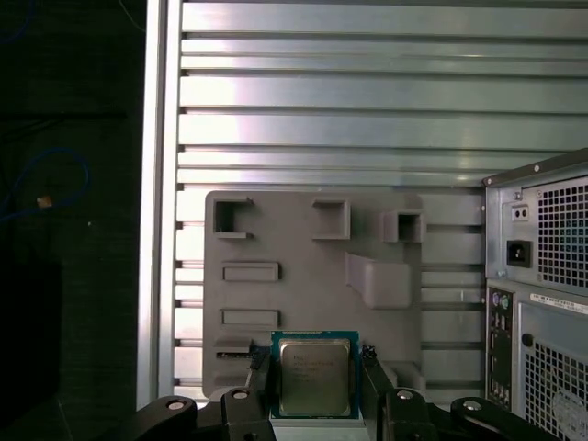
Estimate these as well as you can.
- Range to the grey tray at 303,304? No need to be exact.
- 0.36 m
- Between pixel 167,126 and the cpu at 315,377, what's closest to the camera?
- the cpu at 315,377
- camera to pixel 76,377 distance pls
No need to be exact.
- 1.20 m
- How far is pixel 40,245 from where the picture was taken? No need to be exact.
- 1.21 m
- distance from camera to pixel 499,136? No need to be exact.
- 0.38 m
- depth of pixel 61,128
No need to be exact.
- 1.23 m
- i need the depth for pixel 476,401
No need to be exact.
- 0.11 m
